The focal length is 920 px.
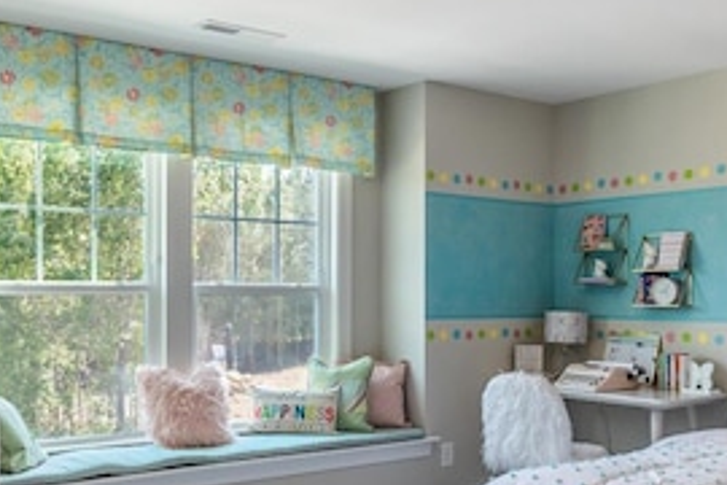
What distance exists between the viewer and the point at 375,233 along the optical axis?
5.11 m

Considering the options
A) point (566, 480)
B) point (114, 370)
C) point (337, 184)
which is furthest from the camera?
point (337, 184)

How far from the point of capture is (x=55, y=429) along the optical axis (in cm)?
406

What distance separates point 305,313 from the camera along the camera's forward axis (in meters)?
4.90

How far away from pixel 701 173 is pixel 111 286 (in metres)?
2.89

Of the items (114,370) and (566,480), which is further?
(114,370)

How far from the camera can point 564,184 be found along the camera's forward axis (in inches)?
210

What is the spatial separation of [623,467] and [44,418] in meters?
2.50

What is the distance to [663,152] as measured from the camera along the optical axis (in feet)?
15.6

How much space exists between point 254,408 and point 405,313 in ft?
3.16

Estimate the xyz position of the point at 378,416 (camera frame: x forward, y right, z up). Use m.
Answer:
(4.70, 0.08, -0.90)

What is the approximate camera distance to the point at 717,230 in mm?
4483

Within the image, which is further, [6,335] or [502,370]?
[502,370]

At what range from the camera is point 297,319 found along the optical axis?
4859 millimetres

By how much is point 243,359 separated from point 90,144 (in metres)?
1.30

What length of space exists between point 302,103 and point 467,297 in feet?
4.37

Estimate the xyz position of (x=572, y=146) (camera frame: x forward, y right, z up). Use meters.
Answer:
(5.29, 1.19, 0.53)

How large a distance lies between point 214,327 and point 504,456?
5.26 feet

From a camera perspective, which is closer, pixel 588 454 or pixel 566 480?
pixel 566 480

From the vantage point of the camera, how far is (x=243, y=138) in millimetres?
4550

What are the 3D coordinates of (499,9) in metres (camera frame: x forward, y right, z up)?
(3.69, 0.53, 0.90)

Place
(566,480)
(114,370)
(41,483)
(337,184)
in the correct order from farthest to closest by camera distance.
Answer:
(337,184) > (114,370) > (41,483) > (566,480)

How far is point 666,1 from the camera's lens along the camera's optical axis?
3.55 metres
